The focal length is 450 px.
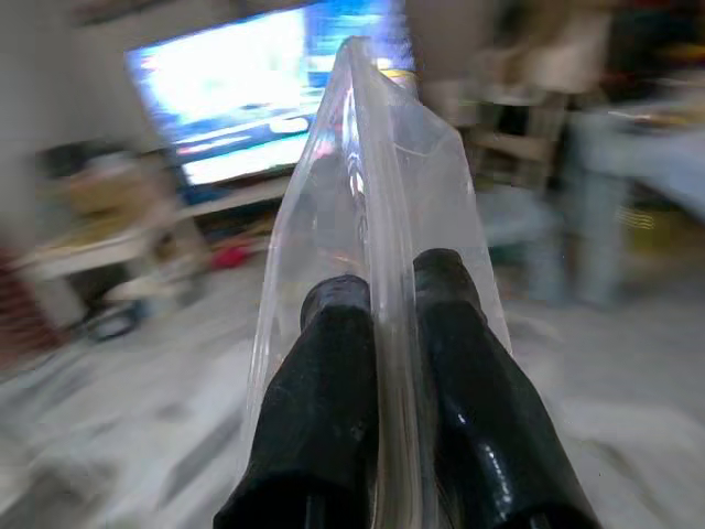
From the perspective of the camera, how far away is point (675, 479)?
0.872 metres

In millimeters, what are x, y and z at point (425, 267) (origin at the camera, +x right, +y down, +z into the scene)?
(15, 1, 92)

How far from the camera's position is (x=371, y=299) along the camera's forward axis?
86 millimetres

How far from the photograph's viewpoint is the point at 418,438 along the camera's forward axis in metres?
0.070

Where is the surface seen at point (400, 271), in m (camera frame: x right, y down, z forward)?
(0.010, 0.002, 0.093)

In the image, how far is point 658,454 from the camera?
0.909 metres

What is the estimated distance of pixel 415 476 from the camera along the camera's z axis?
6.9 centimetres

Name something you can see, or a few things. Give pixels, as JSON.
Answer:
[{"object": "clear container", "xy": [373, 165]}]

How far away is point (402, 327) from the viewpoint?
0.263ft

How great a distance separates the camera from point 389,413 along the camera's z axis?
70 mm

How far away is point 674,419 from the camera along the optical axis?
95.1cm
